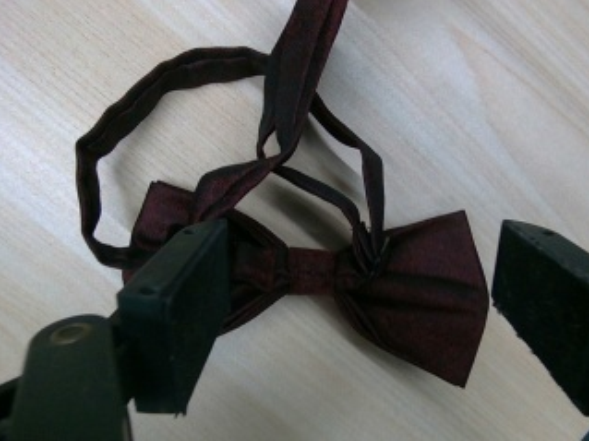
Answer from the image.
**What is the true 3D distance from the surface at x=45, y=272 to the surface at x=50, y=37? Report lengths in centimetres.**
8.1

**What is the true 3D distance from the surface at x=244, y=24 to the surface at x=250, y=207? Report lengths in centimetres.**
6.5

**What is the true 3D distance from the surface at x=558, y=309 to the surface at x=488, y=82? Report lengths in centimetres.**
10.2

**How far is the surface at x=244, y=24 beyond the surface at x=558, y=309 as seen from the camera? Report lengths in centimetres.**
7.0

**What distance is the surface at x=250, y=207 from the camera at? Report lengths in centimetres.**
14.8

